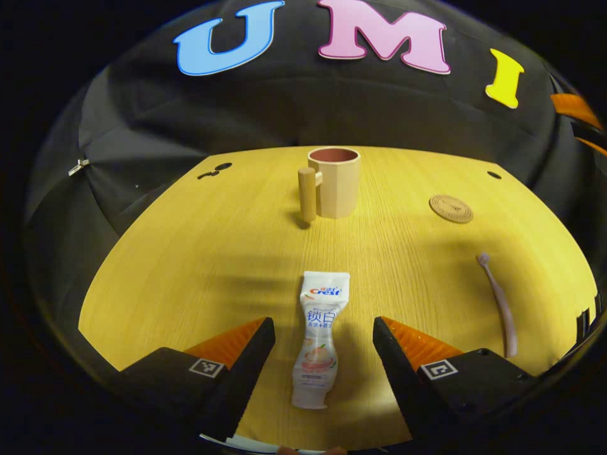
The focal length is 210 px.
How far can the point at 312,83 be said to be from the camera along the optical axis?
395mm

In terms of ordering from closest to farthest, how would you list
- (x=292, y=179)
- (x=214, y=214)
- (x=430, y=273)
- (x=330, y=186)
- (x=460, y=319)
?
(x=460, y=319) < (x=430, y=273) < (x=330, y=186) < (x=214, y=214) < (x=292, y=179)

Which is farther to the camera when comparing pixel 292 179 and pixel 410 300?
pixel 292 179

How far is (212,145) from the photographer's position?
579 mm

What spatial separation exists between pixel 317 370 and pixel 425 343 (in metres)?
0.083

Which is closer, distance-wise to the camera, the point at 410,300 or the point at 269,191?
the point at 410,300

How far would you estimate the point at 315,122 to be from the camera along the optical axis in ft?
1.646

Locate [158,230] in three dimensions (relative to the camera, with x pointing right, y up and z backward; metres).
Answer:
(-0.295, -0.004, -0.333)

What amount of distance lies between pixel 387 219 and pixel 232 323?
271 millimetres

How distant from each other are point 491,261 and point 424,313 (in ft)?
0.534

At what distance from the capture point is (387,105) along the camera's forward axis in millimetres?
416

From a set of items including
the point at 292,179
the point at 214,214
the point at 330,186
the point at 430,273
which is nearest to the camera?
the point at 430,273

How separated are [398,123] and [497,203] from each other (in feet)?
1.185

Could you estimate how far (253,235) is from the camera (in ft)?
0.975

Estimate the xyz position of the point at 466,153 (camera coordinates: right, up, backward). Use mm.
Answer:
(532, 291, -472)

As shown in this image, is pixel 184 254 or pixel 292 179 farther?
pixel 292 179

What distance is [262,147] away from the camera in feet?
1.920

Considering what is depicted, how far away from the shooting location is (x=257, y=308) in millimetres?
205

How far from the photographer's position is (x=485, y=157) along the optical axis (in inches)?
17.71

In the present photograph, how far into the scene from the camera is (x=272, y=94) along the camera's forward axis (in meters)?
0.431

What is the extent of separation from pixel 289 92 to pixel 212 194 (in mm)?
355

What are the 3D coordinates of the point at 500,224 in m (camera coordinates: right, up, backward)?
(0.383, 0.012, -0.256)

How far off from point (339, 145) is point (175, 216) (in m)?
0.487
